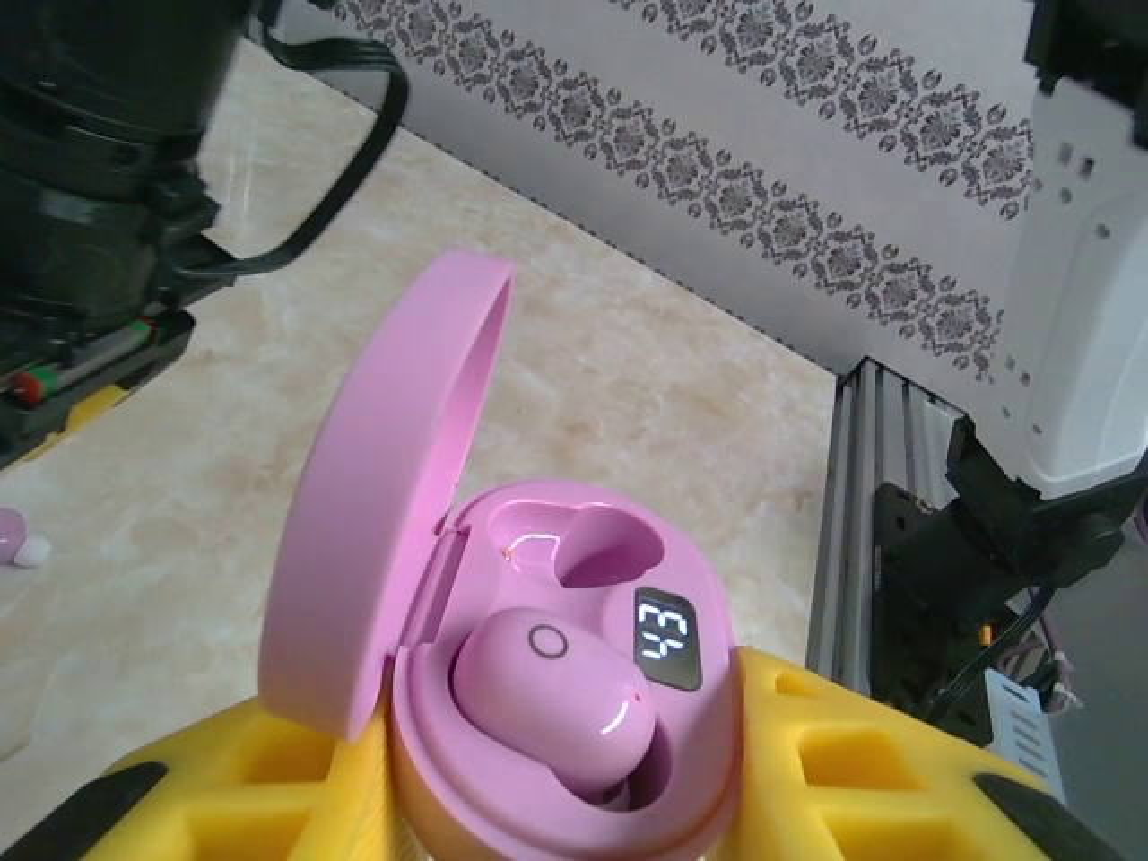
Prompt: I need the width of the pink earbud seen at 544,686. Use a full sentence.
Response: A grasp on the pink earbud seen at 544,686 requires a jaw opening of about 13 millimeters.

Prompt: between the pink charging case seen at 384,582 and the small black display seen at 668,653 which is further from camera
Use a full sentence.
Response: Of the pink charging case seen at 384,582 and the small black display seen at 668,653, the more remote from the camera is the small black display.

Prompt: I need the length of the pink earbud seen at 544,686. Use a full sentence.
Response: The longest side of the pink earbud seen at 544,686 is approximately 20 millimeters.

